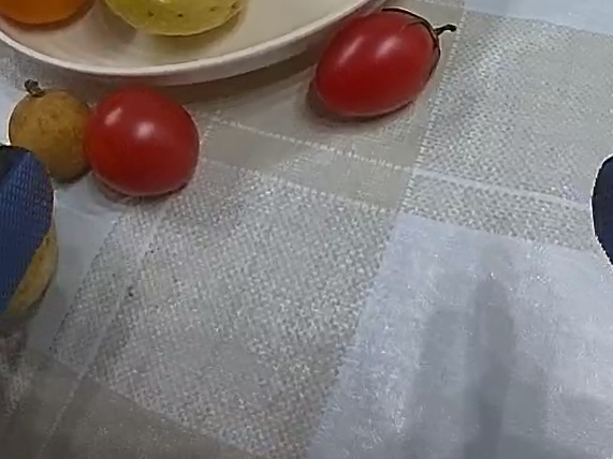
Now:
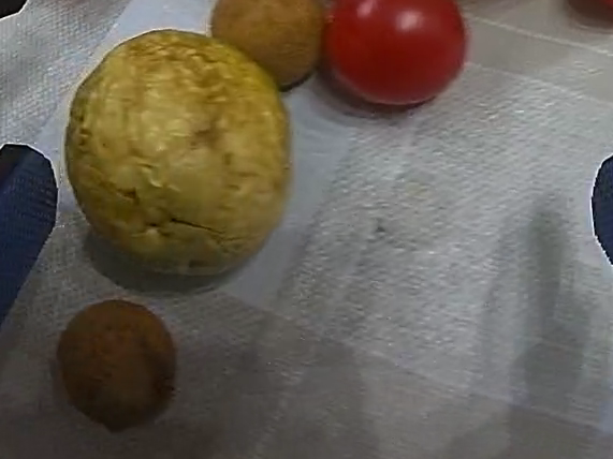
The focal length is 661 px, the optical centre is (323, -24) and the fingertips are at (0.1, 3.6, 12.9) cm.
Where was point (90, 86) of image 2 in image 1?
out of view
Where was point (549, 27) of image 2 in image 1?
[289, 127]
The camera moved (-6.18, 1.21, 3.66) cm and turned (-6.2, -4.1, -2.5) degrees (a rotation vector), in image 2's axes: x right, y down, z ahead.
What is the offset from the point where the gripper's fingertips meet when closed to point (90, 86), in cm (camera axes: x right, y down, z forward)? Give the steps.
In image 1: out of view, so can't triangulate
Depth by eye ~ 13.1 cm
Right of the camera ~ -4.9 cm
Down from the camera ~ 2.3 cm
Offset = (right, down, depth) - fingertips = (-4.9, 2.3, 13.1) - (0.1, 3.6, 12.9) = (-5.0, -1.3, 0.2) cm
Between the fingers? maybe
